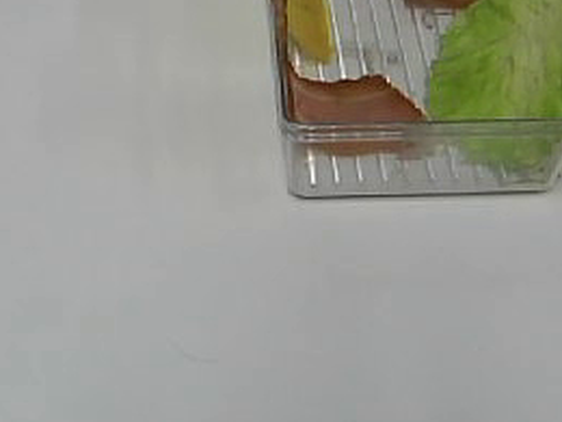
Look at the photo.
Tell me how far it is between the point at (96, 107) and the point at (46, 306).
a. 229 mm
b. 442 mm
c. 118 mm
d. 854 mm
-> c
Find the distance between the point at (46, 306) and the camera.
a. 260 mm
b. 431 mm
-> b
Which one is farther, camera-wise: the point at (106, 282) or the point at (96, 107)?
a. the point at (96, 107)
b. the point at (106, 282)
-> a
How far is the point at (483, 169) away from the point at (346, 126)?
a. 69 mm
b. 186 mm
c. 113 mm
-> a
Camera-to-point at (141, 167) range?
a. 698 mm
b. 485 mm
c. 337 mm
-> b
